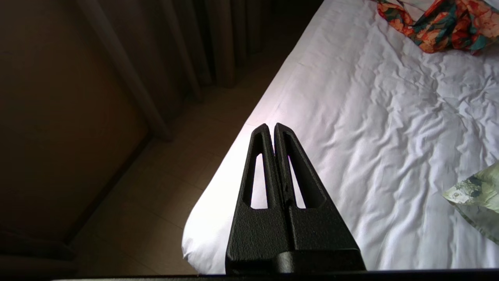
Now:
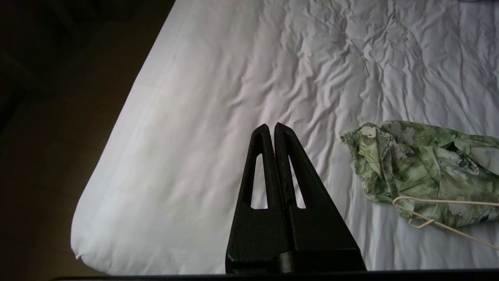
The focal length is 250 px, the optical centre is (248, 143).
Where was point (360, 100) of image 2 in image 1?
[457, 153]
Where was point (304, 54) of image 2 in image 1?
[393, 109]
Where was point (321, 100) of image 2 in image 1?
[413, 150]
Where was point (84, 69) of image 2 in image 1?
[195, 121]
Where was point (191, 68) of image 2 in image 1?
[291, 115]
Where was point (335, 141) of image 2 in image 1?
[430, 190]
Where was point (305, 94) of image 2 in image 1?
[396, 143]
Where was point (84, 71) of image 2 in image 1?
[195, 123]
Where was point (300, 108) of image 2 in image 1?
[390, 154]
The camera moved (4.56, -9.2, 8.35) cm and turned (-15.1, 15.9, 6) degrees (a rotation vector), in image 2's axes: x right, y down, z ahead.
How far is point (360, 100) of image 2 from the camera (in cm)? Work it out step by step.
Match in image 1: (457, 153)
Lens distortion: small
With the camera's turn undone = (457, 153) rotated by (15.1, -15.9, -6) degrees = (360, 74)
Disparity in y = 74 - 100 = -26 px
Pixels from centre = 74 - 143 = -69 px
Depth = (focal length * move down - pixels from centre * move ahead) / disparity = (250 * (-9.2) - (-69) * 8.35) / (-26) = (-2300 - (-576.15)) / (-26) = -1723.85 / (-26) = 66.3 cm
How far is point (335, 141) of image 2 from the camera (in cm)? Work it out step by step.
Match in image 1: (430, 190)
Lens distortion: small
With the camera's turn undone = (430, 190) rotated by (15.1, -15.9, -6) degrees = (339, 108)
Disparity in y = 108 - 141 = -33 px
Pixels from centre = 108 - 143 = -35 px
Depth = (focal length * move down - pixels from centre * move ahead) / disparity = (250 * (-9.2) - (-35) * 8.35) / (-33) = (-2300 - (-292.25)) / (-33) = -2007.75 / (-33) = 60.8 cm
